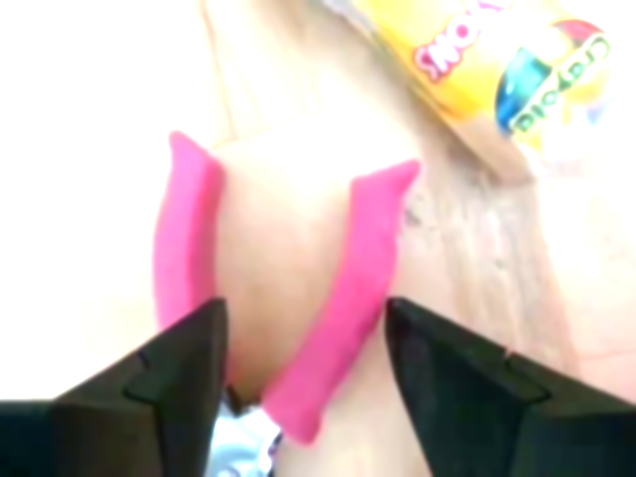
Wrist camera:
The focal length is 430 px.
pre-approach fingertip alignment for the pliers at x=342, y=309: Right: 0.8 cm / up: 0.4 cm.
